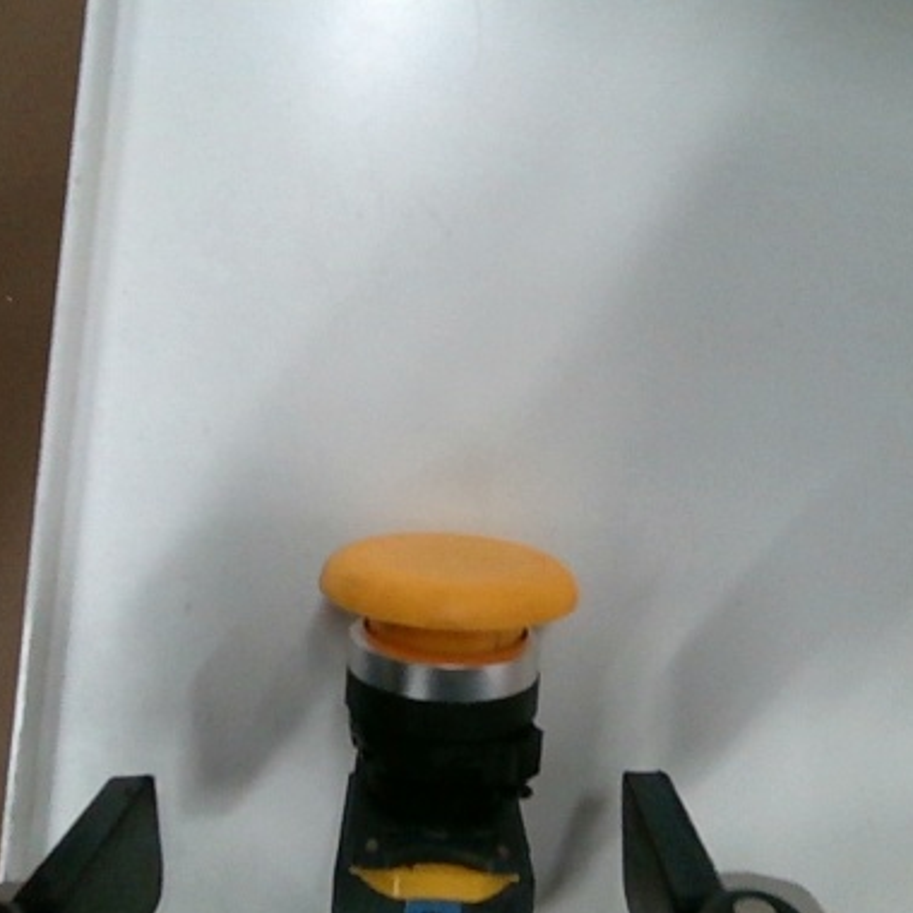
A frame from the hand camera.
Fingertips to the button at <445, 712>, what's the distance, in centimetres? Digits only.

3.5

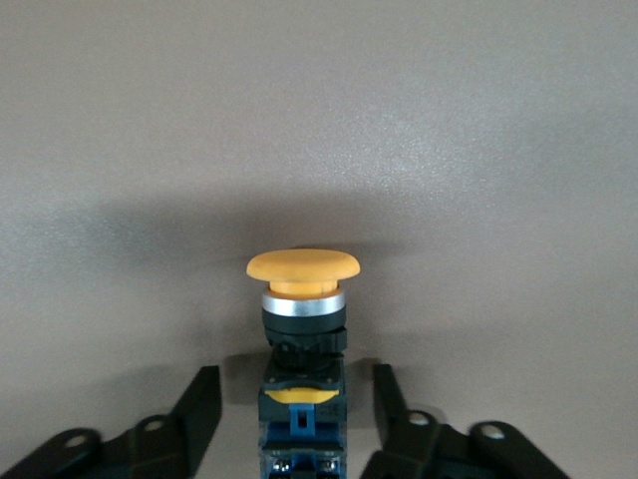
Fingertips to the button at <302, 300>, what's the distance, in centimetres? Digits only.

5.2

